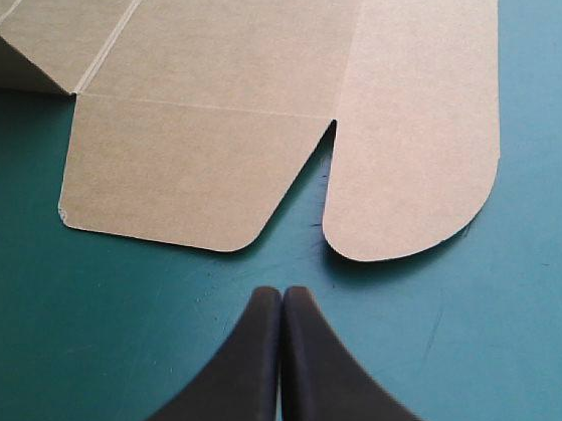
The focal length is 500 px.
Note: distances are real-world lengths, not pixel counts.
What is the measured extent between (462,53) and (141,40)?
0.23m

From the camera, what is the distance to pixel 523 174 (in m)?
0.30

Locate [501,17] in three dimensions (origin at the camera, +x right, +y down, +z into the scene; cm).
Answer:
(16.4, -14.4, 37.0)

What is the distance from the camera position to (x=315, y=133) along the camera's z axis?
0.32m

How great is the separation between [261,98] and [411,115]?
3.92 inches

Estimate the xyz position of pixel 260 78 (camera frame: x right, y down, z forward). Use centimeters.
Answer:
(-1.4, -9.3, 34.6)

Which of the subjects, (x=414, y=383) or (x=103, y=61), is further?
(x=103, y=61)

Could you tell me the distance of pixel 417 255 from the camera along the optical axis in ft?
0.89

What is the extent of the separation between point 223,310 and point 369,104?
0.17m

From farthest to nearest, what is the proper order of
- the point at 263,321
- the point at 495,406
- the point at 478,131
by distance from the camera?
the point at 478,131, the point at 495,406, the point at 263,321

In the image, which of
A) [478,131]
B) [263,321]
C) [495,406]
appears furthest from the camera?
[478,131]

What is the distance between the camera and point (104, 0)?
0.40 metres

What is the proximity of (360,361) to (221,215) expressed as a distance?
109mm

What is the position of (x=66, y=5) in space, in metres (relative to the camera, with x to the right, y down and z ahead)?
(-0.173, -0.166, 0.396)

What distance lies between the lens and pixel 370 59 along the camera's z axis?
352 mm

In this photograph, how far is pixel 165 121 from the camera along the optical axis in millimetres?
326

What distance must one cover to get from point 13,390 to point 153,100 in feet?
0.63

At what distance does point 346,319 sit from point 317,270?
30 millimetres

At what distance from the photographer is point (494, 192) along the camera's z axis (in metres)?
0.29

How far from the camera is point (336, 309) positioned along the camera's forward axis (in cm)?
25.7

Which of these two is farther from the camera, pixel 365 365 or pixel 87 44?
pixel 87 44

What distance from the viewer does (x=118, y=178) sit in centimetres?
30.3
